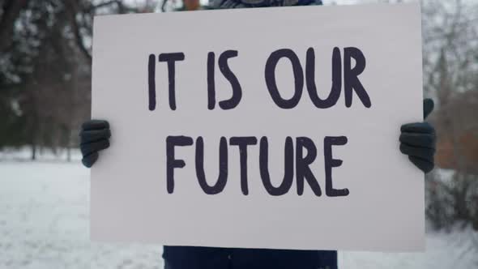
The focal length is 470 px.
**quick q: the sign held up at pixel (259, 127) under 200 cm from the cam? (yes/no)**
Yes.

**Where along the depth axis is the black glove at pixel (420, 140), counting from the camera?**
90.8 cm.

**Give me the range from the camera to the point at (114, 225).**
99.8 cm.

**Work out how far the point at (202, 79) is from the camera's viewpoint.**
98.2 cm.

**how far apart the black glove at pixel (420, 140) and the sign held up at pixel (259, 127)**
31.2 cm.

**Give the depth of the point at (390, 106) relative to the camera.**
94.4 cm.

